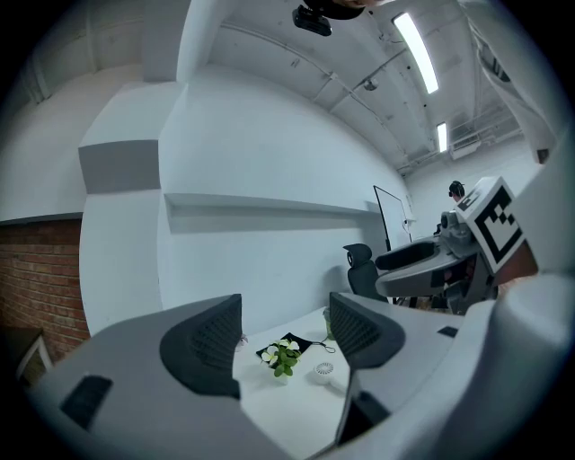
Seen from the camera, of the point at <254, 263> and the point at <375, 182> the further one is the point at <375, 182>.
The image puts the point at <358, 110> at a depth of 157 cm.
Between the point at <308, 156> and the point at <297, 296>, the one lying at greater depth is the point at <308, 156>.
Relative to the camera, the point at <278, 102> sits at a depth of 102 cm.
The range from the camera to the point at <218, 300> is 8 cm.
